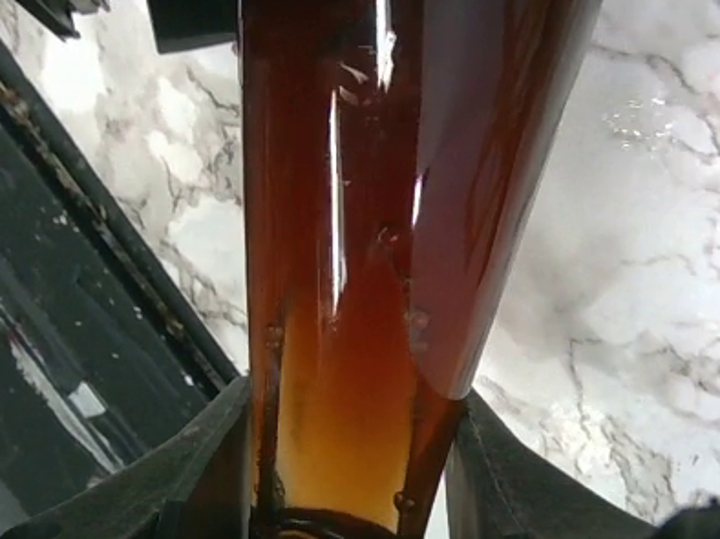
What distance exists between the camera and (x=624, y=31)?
0.760ft

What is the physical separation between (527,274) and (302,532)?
0.518 feet

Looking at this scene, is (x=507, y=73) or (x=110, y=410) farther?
(x=110, y=410)

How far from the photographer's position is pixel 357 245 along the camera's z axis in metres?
0.106

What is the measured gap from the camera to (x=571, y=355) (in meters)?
0.256

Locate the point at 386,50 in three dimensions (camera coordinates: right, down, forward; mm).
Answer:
(4, -30, 99)

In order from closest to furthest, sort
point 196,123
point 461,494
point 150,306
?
point 461,494, point 196,123, point 150,306

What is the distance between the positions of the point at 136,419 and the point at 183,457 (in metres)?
0.236

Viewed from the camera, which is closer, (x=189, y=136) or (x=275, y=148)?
(x=275, y=148)

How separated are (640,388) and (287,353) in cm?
17.8

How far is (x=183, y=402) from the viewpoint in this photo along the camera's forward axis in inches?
12.30

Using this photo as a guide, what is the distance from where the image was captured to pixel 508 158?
0.108 meters

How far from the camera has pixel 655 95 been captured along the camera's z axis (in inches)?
9.14

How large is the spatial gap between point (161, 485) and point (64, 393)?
0.264m

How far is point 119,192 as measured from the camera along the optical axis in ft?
0.989

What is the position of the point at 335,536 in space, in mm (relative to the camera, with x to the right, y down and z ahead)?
(-4, 45, 120)

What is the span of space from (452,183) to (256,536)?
6.5 centimetres

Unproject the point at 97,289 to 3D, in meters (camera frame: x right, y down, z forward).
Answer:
(-0.114, 0.009, 0.316)

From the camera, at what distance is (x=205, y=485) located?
9.2 centimetres

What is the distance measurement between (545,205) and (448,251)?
0.151 meters

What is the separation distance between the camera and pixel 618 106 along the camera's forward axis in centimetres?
23.6

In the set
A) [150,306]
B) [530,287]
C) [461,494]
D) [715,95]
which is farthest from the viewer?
[150,306]
